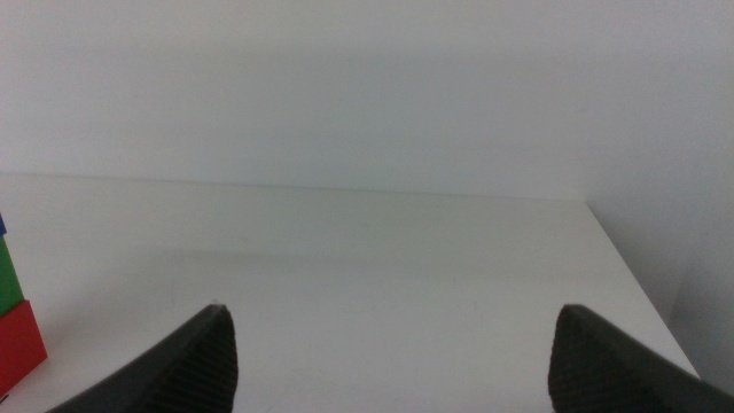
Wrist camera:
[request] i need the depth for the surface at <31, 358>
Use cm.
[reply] The surface at <31, 358> sits about 36.3 centimeters away.
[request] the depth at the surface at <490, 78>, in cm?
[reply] The depth is 59.4 centimeters.
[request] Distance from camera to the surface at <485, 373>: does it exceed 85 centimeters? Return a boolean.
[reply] False
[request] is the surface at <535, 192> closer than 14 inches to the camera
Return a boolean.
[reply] False
